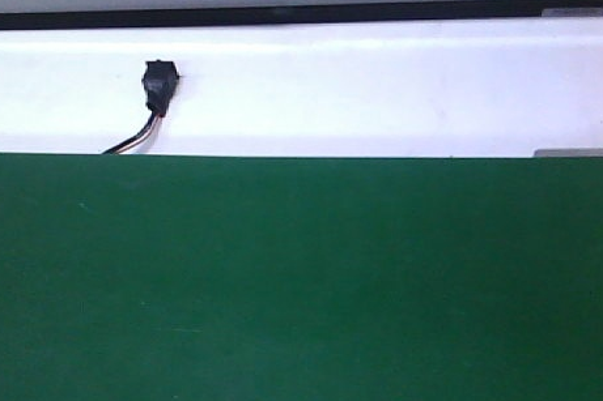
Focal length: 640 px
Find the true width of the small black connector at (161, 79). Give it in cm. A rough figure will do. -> About 2 centimeters.
